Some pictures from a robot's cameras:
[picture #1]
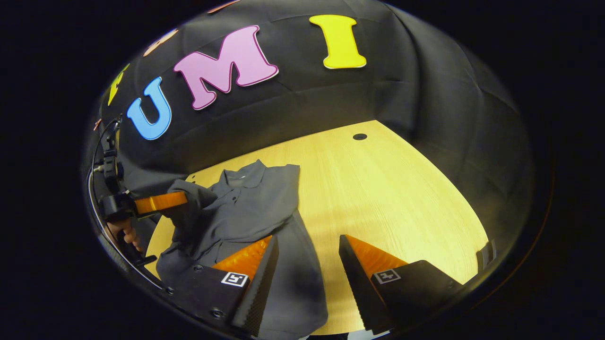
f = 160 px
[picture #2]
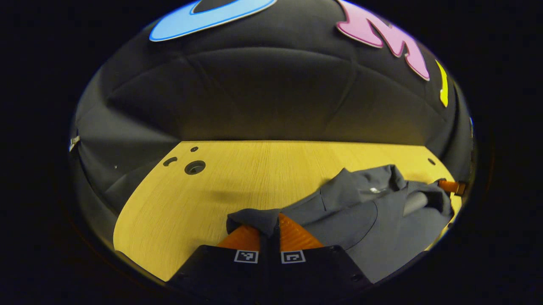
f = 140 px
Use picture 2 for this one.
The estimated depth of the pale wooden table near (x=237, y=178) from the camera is 263 mm.
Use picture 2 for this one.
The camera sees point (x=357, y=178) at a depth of 223 mm.
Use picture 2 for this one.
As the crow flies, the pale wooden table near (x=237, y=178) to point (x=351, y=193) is 214 mm.
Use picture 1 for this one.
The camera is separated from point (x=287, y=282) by 191 mm.
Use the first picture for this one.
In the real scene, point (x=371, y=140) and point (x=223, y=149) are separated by 625 mm, point to point.
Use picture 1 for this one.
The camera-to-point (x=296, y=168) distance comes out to 448 mm.
